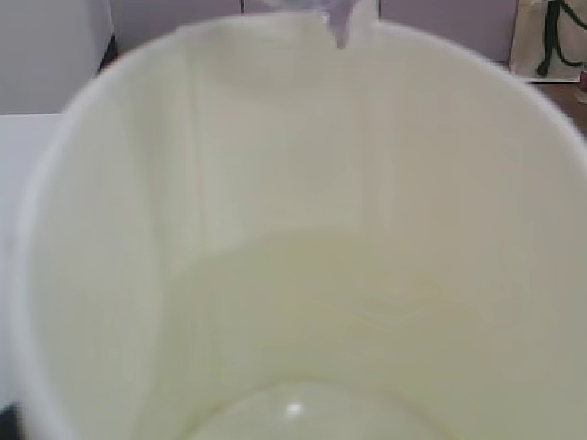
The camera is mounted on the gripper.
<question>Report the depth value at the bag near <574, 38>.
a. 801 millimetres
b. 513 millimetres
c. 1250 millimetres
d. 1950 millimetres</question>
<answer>d</answer>
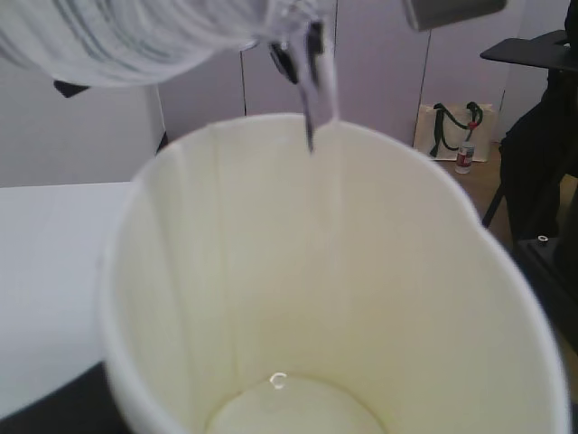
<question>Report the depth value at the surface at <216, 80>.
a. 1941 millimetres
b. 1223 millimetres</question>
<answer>a</answer>
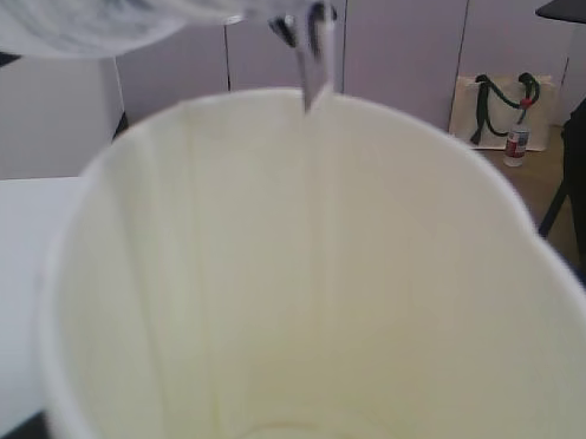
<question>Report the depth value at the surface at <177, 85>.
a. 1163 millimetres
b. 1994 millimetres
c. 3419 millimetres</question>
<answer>b</answer>
